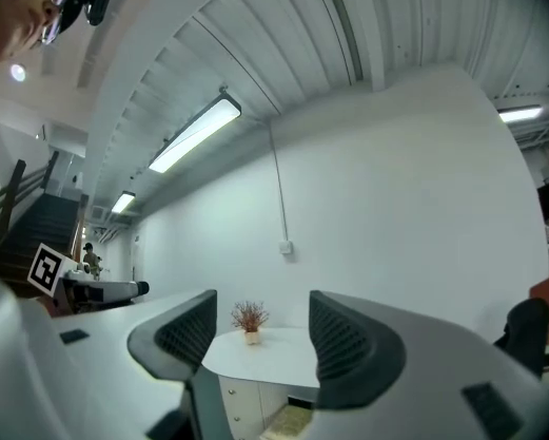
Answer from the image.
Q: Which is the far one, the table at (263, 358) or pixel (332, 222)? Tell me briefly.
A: I think pixel (332, 222).
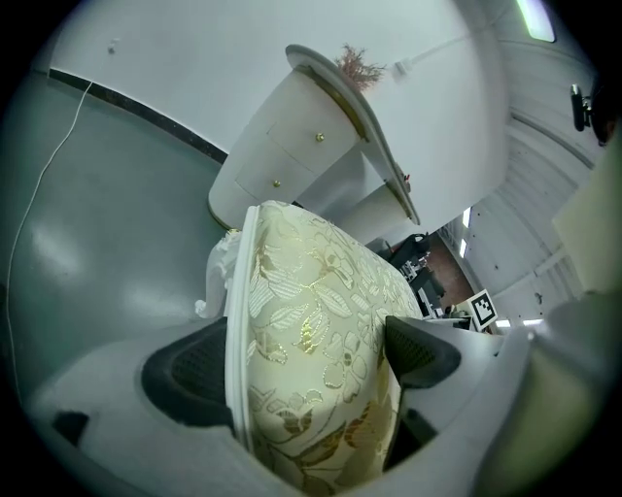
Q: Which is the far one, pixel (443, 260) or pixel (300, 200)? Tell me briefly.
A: I think pixel (443, 260).
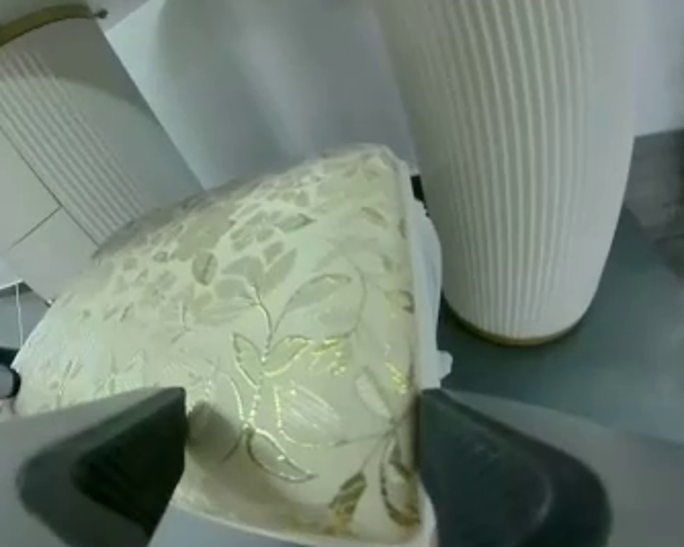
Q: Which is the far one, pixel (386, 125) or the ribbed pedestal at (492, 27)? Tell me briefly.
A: I think pixel (386, 125).
